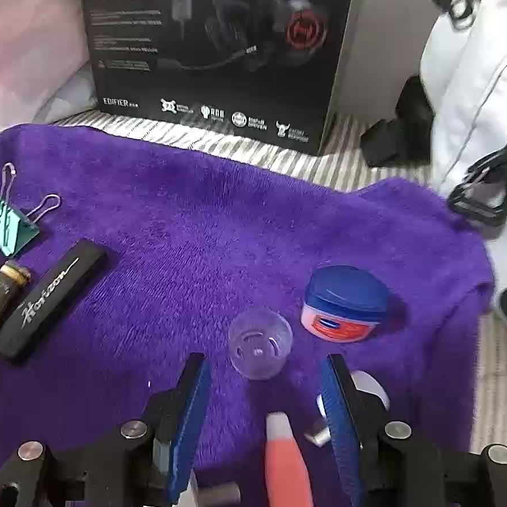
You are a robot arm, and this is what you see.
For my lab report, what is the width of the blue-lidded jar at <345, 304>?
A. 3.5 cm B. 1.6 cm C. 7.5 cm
A
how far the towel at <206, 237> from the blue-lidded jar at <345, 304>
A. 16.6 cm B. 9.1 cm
B
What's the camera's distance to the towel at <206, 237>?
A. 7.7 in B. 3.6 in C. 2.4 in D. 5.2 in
A
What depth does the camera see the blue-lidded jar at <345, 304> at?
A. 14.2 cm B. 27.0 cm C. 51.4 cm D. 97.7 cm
A
